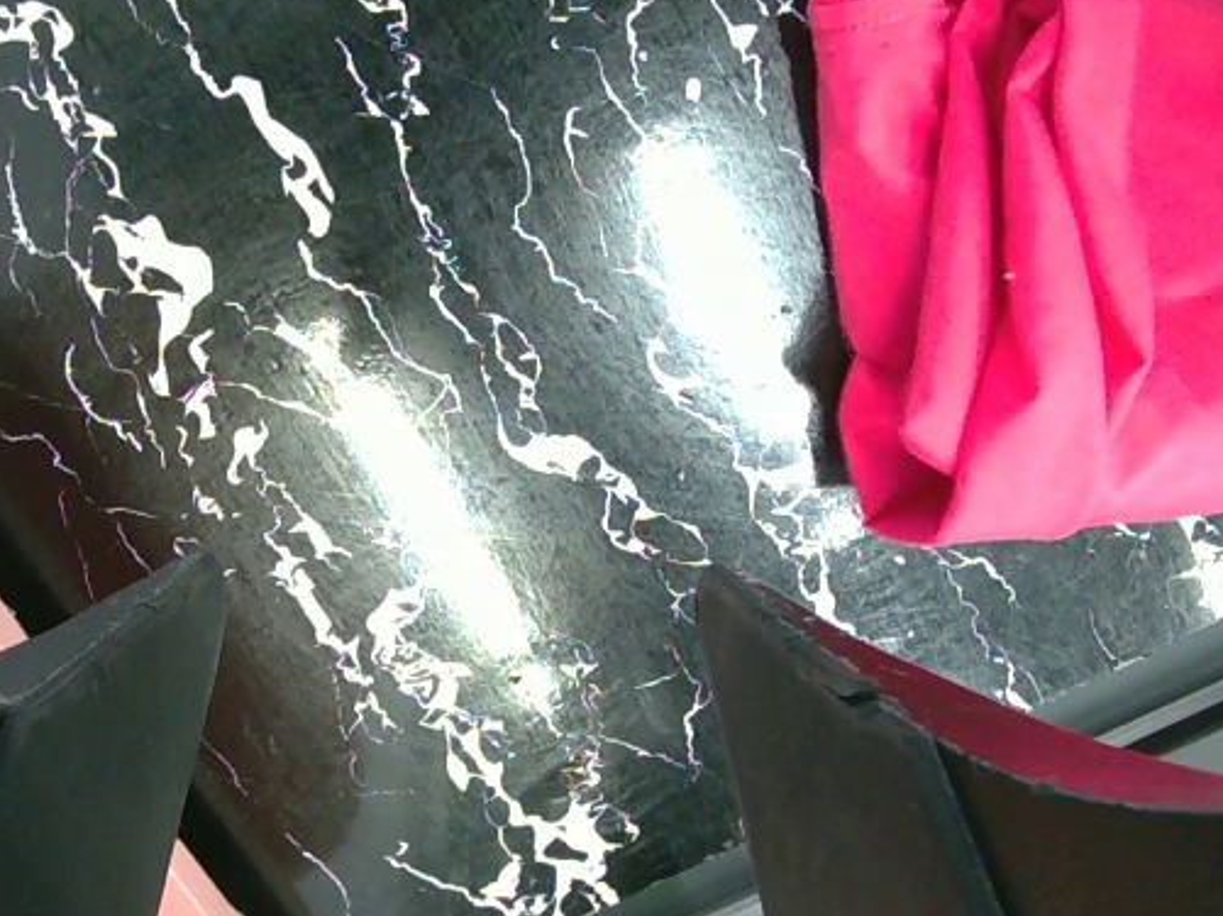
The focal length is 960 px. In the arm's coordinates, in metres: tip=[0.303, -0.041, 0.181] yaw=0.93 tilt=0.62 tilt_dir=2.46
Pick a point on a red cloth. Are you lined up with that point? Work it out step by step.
Red cloth: pixel (1036, 116)
Spot straight below the gripper: (452, 392)
Offset right in the image ≈ 0.151 m
Offset up in the image ≈ 0.084 m
Image right, in the arm's axes = (cos(yaw), sin(yaw)) = (cos(0.93), sin(0.93)) = (0.598, 0.802)
Image up, in the arm's axes = (-sin(yaw), cos(yaw)) = (-0.802, 0.598)
Move = offset right · image right + offset up · image up = 0.151 · (0.598, 0.802) + 0.084 · (-0.802, 0.598) = (0.023, 0.171) m
Target = tip + move = (0.303, -0.041) + (0.023, 0.171) = (0.326, 0.130) m
Length of the move = √(0.023² + 0.171²) = 0.173 m
Lined up (within 0.02 m)? 0.173 ≥ 0.02, so no
